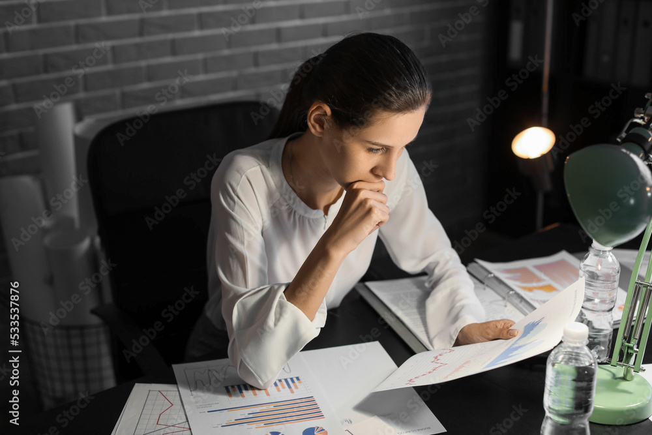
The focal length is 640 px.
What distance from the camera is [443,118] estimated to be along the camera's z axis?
3.13 metres

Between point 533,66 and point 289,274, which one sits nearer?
point 289,274

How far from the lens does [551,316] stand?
3.25 ft

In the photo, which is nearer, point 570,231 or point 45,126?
point 570,231

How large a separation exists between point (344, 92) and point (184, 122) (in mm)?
493

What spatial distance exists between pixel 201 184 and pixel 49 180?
0.82 meters

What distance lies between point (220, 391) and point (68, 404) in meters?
0.24

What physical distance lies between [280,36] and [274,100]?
0.83 ft

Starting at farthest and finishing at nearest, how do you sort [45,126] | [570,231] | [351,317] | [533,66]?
[533,66] > [45,126] > [570,231] > [351,317]

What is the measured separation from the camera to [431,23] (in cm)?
295

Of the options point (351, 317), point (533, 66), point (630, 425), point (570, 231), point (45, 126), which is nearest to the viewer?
point (630, 425)

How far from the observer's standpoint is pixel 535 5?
2850mm

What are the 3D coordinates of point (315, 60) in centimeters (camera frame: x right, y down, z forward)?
(-2, -31, 128)

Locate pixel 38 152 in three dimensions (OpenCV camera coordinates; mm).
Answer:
(-954, -216, 2131)

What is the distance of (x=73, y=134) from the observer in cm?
201

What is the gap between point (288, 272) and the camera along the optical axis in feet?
4.52

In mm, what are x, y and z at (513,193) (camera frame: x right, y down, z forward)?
(942, -121, 3225)

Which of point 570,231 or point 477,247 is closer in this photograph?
point 570,231

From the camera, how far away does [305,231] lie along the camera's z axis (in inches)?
53.8

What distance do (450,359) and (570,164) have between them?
0.37 metres

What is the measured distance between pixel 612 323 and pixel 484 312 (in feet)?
0.76

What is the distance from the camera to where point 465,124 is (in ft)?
10.6

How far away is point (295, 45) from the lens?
2.61 meters
